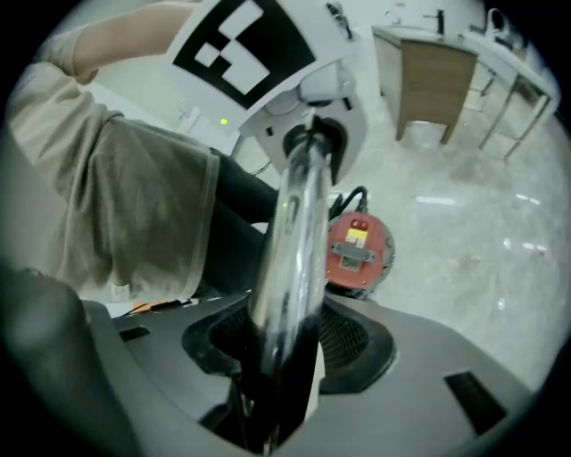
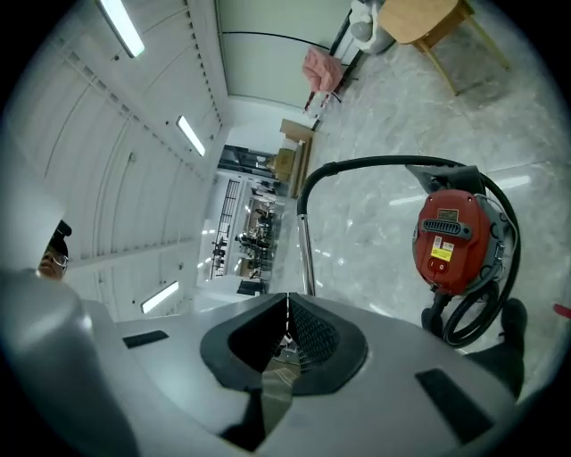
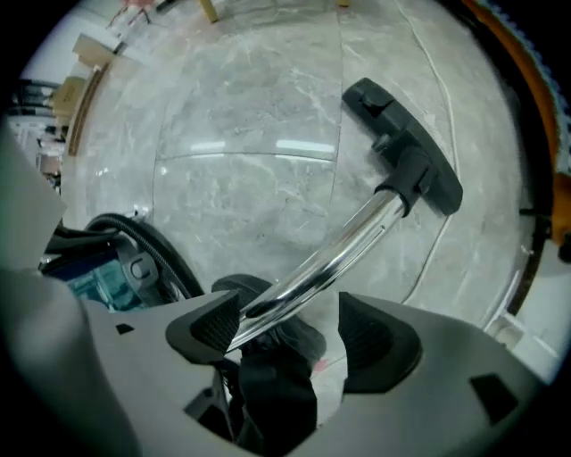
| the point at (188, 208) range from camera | 225 millimeters. |
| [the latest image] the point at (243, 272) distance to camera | 232 millimeters. |
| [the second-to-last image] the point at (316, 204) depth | 2464 millimeters. |
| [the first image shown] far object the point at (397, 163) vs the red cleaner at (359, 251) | The point at (397, 163). |
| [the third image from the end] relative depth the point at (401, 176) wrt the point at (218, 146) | -699 millimeters. |
